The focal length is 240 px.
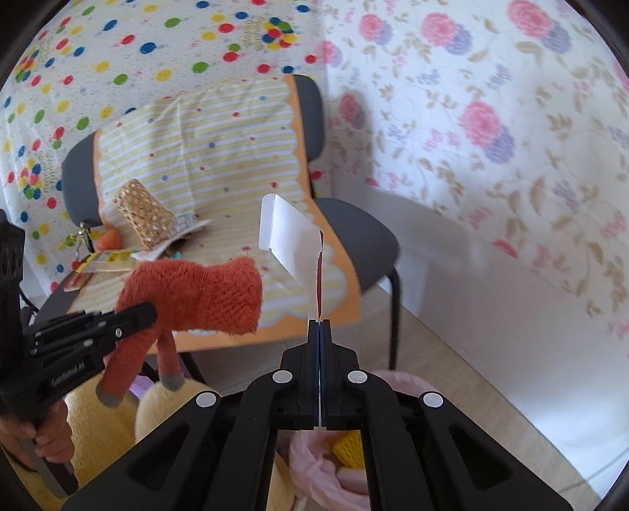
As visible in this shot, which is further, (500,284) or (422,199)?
(422,199)

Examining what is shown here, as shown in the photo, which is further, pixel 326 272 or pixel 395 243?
pixel 395 243

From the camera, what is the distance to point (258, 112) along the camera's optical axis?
1.691 ft

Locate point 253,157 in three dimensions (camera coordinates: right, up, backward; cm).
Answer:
(-15.2, 24.2, -55.7)

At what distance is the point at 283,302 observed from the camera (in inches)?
12.39

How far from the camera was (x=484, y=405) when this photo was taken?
1.650 feet

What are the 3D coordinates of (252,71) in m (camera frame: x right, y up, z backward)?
(-0.213, 0.633, -0.641)

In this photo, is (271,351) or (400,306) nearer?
(400,306)

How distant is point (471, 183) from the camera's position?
481 mm

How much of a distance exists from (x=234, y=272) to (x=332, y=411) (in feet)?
0.473

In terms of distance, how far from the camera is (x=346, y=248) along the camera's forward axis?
38.7 centimetres

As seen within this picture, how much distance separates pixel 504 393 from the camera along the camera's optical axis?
0.495 metres

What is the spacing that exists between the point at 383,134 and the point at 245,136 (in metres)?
0.419

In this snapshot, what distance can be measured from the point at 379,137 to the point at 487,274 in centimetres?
51.9

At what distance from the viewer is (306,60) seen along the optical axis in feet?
2.292

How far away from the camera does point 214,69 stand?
0.574 meters

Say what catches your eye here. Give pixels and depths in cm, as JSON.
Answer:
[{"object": "floral wall", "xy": [492, 129], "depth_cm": 37.3}, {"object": "pink bag", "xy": [315, 469], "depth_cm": 25.9}]

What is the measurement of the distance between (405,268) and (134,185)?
820 millimetres
